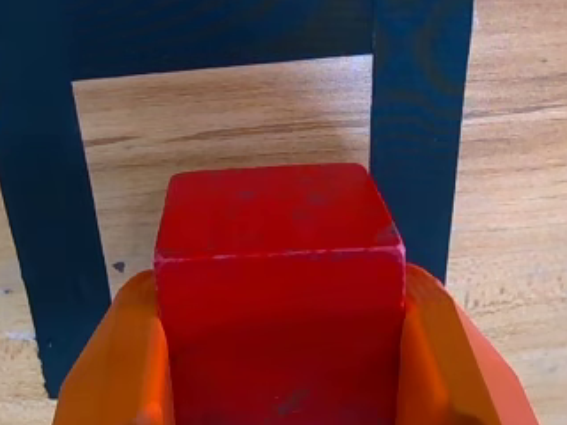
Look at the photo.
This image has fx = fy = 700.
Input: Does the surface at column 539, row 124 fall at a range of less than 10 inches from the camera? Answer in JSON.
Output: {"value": true}
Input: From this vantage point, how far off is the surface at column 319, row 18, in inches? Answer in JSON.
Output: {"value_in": 5.6}
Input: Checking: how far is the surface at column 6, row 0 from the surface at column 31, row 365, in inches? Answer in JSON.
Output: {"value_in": 3.5}
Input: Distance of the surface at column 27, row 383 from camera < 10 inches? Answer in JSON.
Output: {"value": true}
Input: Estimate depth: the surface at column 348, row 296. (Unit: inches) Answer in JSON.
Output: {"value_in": 4.4}
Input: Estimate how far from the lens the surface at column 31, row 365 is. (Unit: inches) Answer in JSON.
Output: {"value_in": 6.7}
